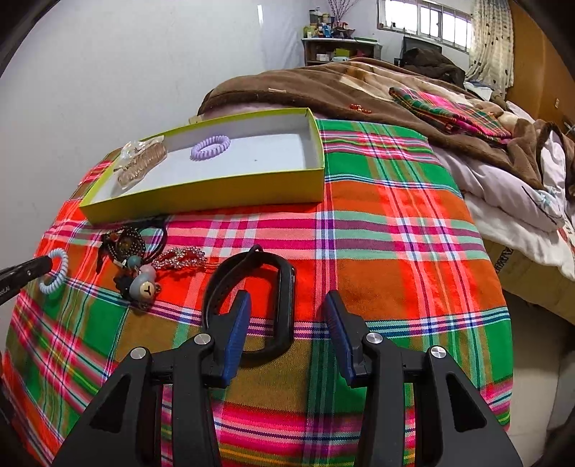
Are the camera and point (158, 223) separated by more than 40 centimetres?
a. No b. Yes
a
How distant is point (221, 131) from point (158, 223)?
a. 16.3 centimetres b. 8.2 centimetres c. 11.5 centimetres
a
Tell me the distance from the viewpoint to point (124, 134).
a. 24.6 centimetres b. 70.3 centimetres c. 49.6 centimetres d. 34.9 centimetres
b
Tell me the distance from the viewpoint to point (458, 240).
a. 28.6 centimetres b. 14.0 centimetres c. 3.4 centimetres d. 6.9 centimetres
b
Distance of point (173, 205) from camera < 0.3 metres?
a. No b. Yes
b
